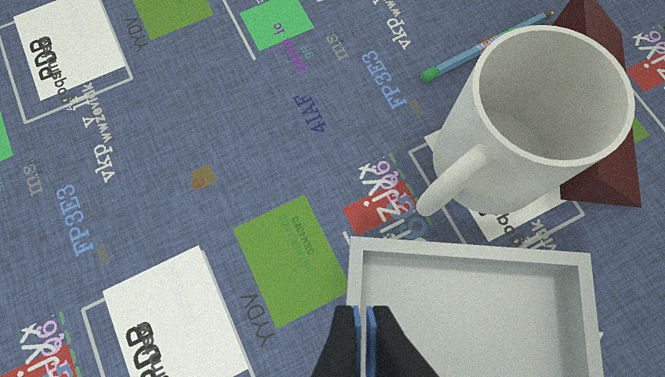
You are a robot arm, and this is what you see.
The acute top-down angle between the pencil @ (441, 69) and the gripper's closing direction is 30°.
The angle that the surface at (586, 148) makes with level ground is 90°.
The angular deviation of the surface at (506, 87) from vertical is 0°.
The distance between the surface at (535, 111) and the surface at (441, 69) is 6.8 cm.
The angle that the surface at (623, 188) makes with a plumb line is 50°.
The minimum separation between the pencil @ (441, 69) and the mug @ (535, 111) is 3.1 cm.
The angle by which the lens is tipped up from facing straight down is 18°.
